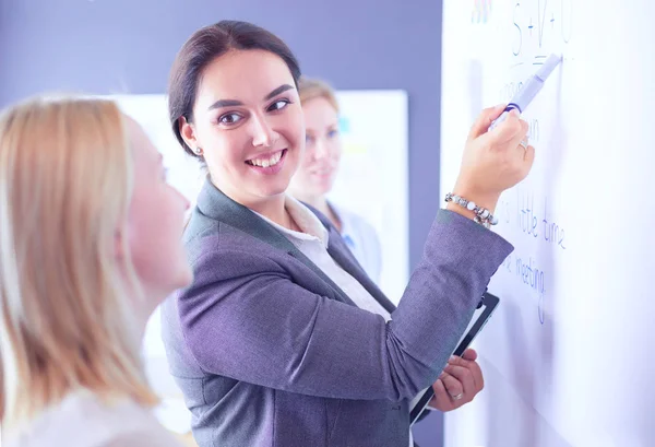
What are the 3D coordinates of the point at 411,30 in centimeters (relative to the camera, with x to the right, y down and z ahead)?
(35, -82, 297)

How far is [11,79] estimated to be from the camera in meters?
3.11

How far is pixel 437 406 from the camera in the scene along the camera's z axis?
48.4 inches

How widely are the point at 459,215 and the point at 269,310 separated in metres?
0.28

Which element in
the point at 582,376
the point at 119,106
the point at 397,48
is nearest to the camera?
the point at 119,106

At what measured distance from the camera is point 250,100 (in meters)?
1.06

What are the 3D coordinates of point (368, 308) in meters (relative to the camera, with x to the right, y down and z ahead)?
(0.07, 0.14, 1.12)

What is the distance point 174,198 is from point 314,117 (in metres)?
1.39

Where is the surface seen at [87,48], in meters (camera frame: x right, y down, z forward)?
(-1.04, -0.76, 3.06)

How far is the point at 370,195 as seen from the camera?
121 inches

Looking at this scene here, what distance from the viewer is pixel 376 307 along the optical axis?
113 centimetres

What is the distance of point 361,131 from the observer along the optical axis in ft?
9.94

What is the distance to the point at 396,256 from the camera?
10.1 feet

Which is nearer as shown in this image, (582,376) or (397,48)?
(582,376)

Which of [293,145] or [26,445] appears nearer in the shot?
[26,445]

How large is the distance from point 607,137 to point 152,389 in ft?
1.89

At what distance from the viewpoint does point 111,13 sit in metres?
3.04

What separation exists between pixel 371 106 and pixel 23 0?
5.17 ft

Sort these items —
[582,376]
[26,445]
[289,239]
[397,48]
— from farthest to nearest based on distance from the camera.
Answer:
[397,48] → [289,239] → [582,376] → [26,445]

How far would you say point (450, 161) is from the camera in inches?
66.7

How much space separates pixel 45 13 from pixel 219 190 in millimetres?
2373

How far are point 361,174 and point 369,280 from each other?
1.86m

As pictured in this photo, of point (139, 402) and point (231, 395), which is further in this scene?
point (231, 395)
